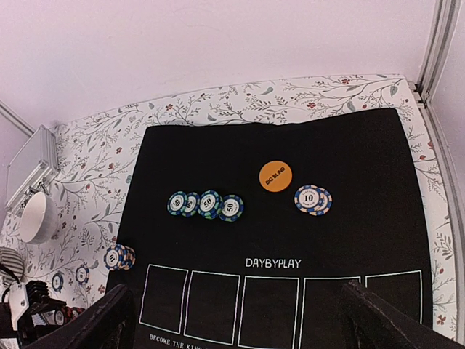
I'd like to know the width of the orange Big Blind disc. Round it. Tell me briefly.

I'd estimate 5 cm.

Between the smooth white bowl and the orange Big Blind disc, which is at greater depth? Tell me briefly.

The more distant is the smooth white bowl.

